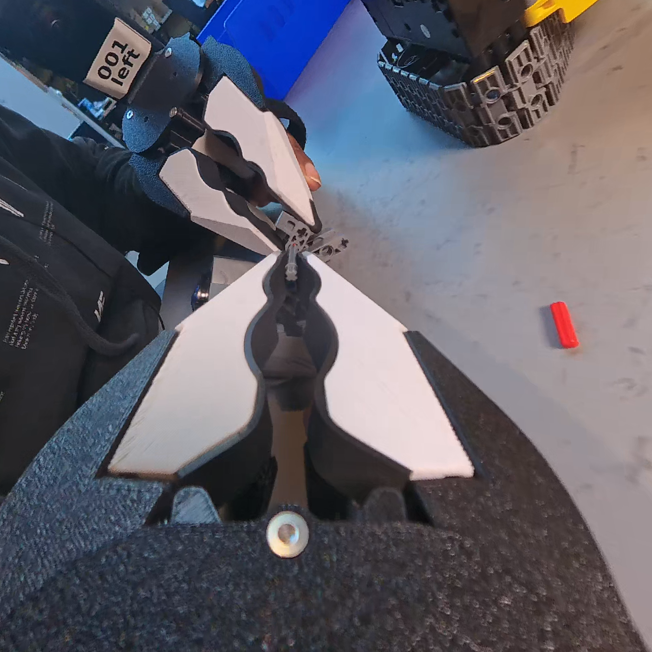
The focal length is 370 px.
Prompt: Please report the distance between the lens and the surface at (492, 626). [millimeters]
Response: 49 millimetres

Prompt: How far from the surface at (562, 303) is the surface at (560, 476), in millimeters?
Response: 55 millimetres

Prompt: i need the depth for the surface at (562, 303)
[millimeters]
Response: 135 millimetres

Prompt: Please determine how far apart the surface at (535, 440) and the surface at (211, 391) are. [millimeters]
Response: 102 millimetres

